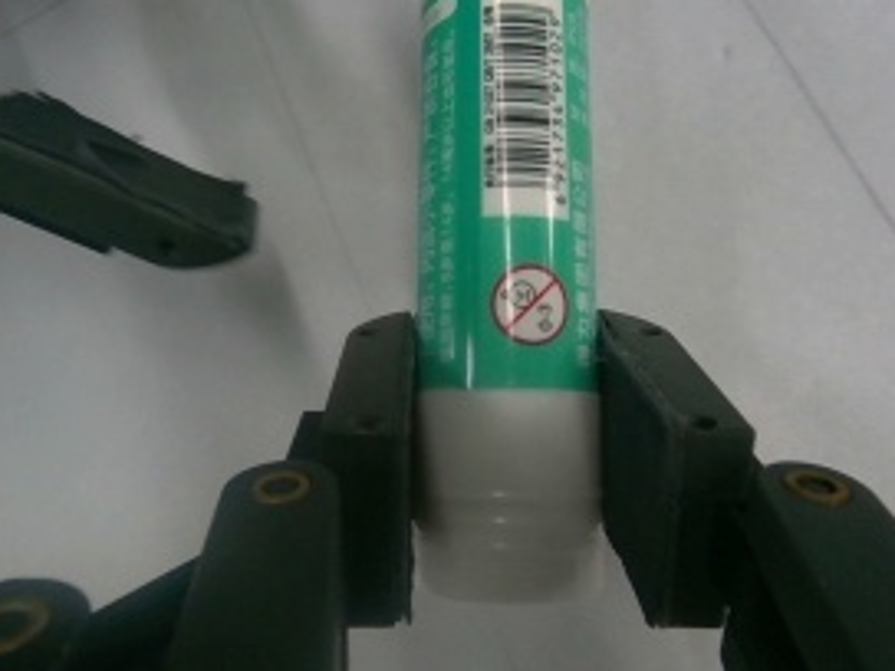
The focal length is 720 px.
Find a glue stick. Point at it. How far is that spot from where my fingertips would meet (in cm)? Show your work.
Where the fingertips would meet: pixel (496, 373), depth ≈ 11.2 cm
Glue stick: pixel (505, 304), depth ≈ 7.4 cm
Ahead = object depth - fingertip depth = 7.4 - 11.2 = -3.8 cm
Right of the fingertips ≈ -0.2 cm
Down from the fingertips ≈ -0.9 cm
Straight-line distance = √(ahead² + right² + down²) = √((-3.8)² + (-0.2)² + (-0.9)²) = 3.9 cm
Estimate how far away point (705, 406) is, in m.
0.07
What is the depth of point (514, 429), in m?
0.07
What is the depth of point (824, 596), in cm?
5.3
